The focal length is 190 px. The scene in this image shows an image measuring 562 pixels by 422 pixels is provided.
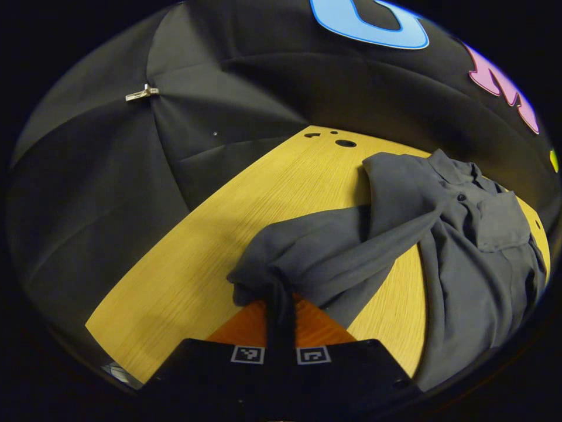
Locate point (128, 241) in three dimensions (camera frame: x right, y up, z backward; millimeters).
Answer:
(-436, -93, -399)

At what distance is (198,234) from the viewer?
8.12 inches

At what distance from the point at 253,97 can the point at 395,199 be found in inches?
19.22

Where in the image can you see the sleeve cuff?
(259, 281)

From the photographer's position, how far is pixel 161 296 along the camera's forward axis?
0.447ft

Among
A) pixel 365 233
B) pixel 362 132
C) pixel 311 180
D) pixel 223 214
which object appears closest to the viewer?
pixel 365 233

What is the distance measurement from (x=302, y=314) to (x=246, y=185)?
23.1 cm

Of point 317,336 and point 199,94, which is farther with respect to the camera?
point 199,94

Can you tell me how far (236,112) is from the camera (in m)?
0.467

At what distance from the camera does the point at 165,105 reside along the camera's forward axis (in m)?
0.365

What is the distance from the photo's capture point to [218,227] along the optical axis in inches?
8.48

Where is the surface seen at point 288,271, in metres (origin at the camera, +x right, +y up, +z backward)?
(0.006, -0.057, -0.149)

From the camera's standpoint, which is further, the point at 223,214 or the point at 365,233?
the point at 223,214

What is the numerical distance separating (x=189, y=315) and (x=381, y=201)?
0.809 feet

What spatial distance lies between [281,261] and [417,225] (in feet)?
0.488

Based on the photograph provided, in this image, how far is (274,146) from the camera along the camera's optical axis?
557mm

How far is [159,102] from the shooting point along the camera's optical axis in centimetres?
34.9

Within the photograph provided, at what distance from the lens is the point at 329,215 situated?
0.677ft
